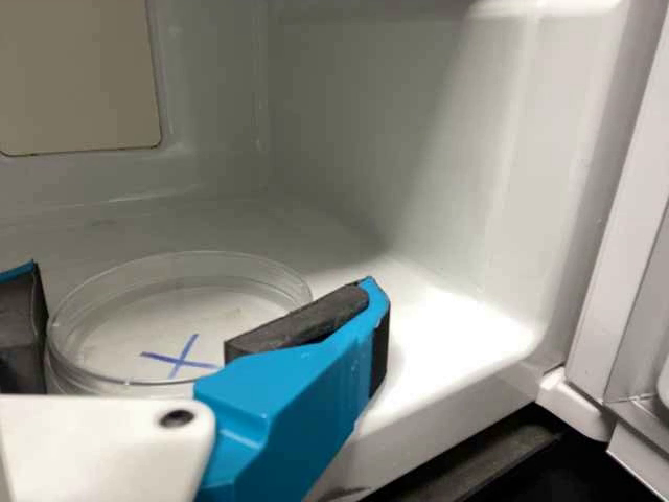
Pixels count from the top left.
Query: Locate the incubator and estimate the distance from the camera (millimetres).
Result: (460,313), 215 mm
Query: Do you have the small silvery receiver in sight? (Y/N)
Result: N
